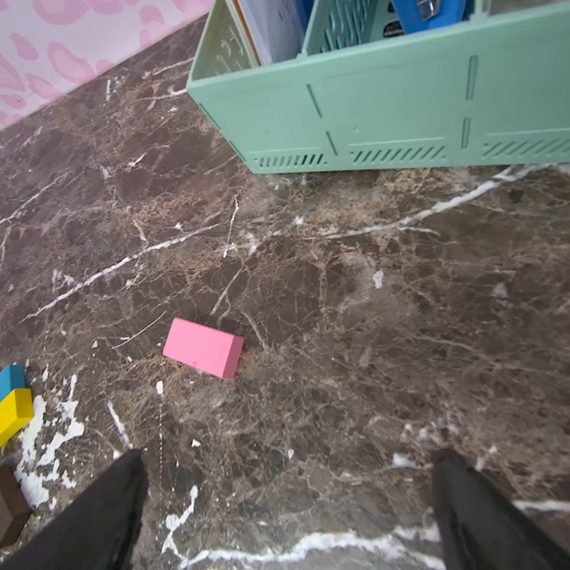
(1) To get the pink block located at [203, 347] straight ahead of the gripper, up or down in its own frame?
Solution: down
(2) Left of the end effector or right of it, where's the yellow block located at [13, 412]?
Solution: left
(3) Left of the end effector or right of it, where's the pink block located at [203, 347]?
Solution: left
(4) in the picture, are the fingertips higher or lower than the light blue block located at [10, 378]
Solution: Lower
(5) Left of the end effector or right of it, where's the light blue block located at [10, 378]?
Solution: left
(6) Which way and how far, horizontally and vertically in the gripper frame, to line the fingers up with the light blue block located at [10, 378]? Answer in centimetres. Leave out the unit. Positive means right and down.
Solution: -28.5, 13.7
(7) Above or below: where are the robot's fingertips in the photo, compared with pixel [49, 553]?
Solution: Above
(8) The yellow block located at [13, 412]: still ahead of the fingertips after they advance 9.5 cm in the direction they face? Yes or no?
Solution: Yes
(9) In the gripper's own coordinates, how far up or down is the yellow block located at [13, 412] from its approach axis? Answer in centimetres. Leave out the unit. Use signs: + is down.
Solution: 15.1
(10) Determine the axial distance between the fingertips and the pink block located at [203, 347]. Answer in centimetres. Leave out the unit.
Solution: 12.9
